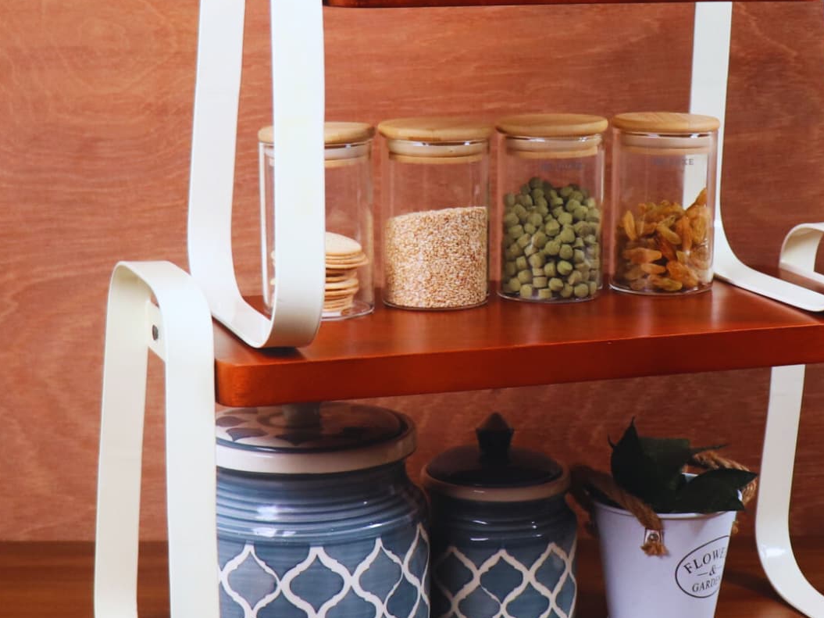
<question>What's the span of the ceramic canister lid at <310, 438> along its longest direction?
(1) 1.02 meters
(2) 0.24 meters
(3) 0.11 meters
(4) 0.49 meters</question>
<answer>(3)</answer>
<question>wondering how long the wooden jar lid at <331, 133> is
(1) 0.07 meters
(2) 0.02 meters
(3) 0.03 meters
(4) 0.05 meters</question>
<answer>(1)</answer>
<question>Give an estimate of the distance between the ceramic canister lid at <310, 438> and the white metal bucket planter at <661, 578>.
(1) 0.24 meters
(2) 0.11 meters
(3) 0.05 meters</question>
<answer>(1)</answer>
